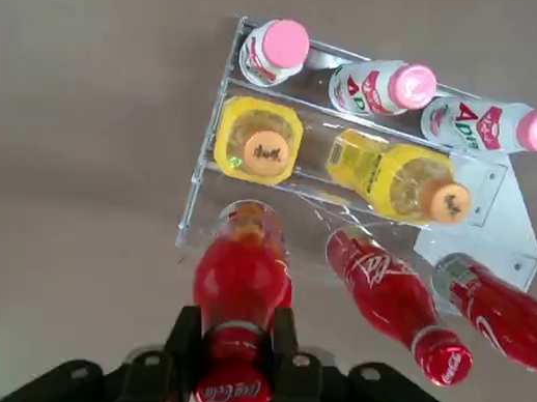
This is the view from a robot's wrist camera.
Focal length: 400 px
Q: With a gradient filter shading the upper part of the frame, which of the yellow bottle near (404, 180) or the red bottle near (393, 299) receives heavier shading?
A: The yellow bottle.
Q: If an object at the centre and the yellow bottle near (404, 180) were listed from right to left, would the yellow bottle near (404, 180) be listed before or after the centre object?
A: Before.
Q: Where would you grab the yellow bottle near (404, 180), its right or left side, to pull it out toward the nearest side edge of the image?
A: Right.
